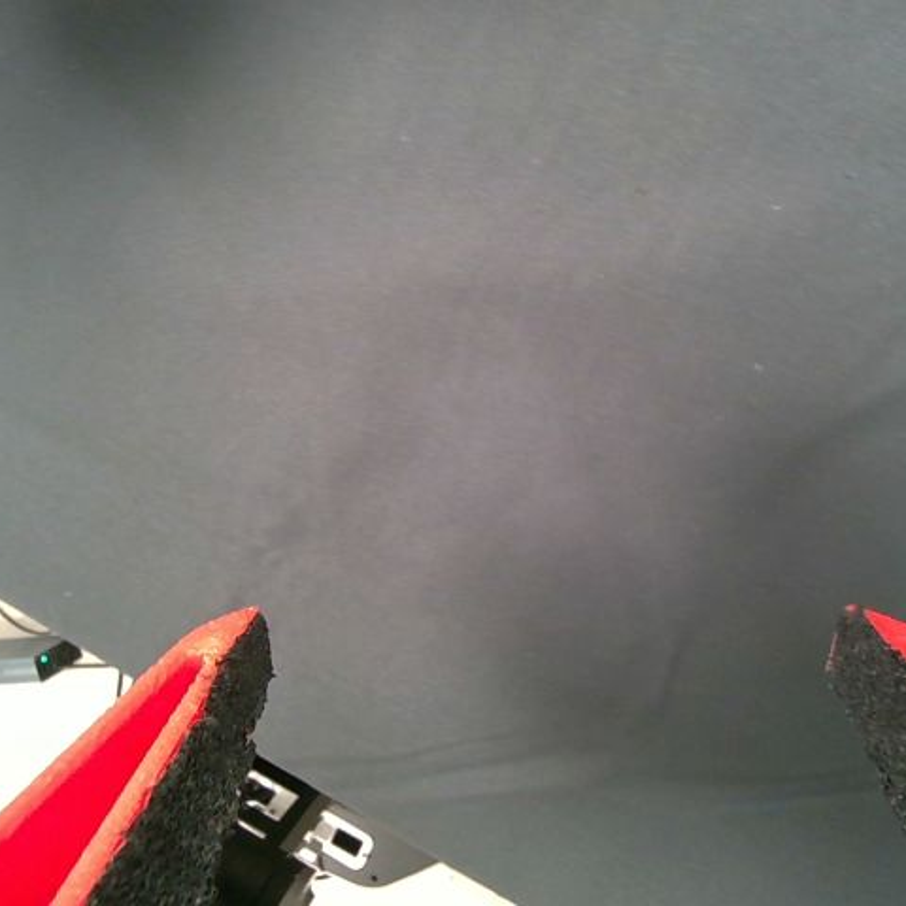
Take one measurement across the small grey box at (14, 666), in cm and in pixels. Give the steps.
True span ≈ 8.9 cm
Opposite edges: (11, 639), (16, 684)
Span in pixels = √((16 - 11)² + (684 - 639)²) = 45 px
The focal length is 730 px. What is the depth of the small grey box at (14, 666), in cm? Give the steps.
Depth = focal length · true span / span in pixels = 730 · 8.9 / 45 = 144.4 cm
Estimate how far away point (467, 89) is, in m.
0.168
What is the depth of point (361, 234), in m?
0.181
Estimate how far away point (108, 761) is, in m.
0.067
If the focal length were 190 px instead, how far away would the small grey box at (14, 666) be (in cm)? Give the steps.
Depth = focal length · true span / span in pixels = 190 · 8.9 / 45 = 37.6 cm
